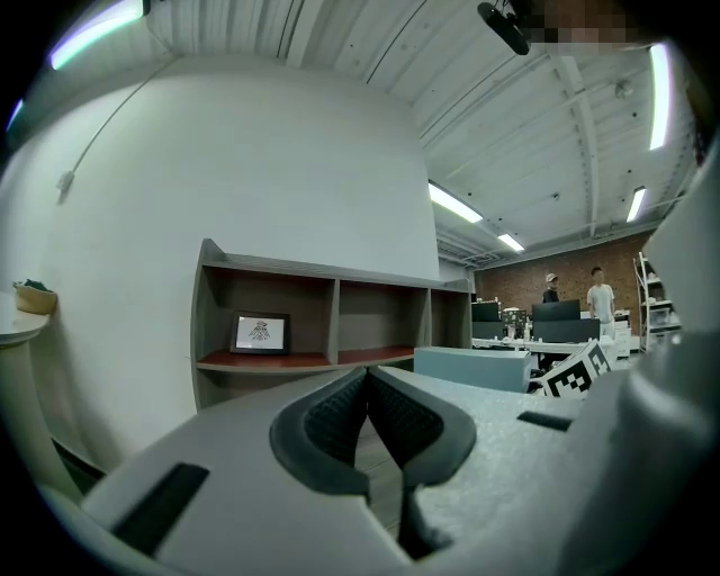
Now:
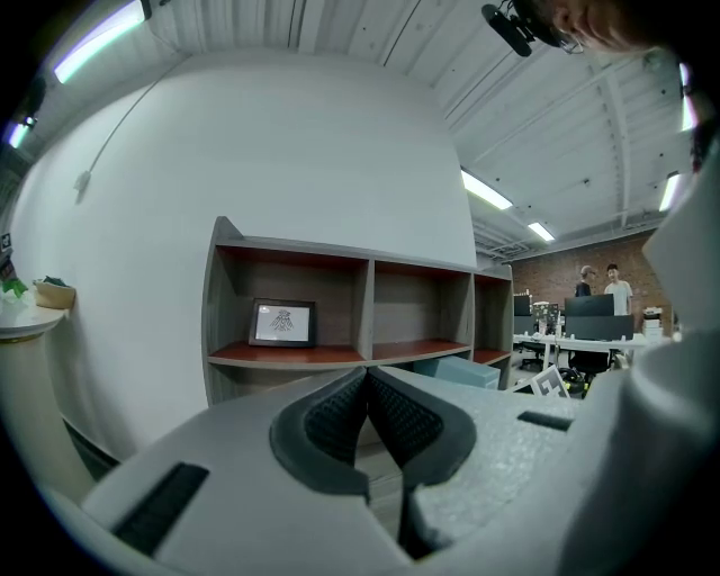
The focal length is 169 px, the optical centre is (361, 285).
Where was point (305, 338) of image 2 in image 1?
[280, 346]
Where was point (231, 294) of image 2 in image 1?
[214, 307]
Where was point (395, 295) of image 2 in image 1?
[361, 307]
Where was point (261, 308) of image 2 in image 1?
[241, 320]
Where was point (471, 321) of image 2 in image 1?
[428, 329]
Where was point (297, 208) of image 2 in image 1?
[274, 228]
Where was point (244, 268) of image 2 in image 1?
[226, 283]
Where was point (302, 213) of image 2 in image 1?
[278, 233]
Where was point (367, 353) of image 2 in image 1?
[333, 359]
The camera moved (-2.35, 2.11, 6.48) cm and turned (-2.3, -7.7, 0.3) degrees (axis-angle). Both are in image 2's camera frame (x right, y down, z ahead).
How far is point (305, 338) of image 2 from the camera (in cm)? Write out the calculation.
In image 1: (280, 346)
Lens distortion: small
Without the rotation = (280, 346) rotated by (2.3, 7.7, -0.3) degrees = (308, 336)
Disparity in x = 308 - 305 = 3 px, too small to triangulate
Depth by eye ≈ 37.4 cm
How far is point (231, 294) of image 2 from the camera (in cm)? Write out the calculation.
In image 1: (214, 307)
Lens distortion: too large to triangulate
Depth by eye ≈ 32.5 cm
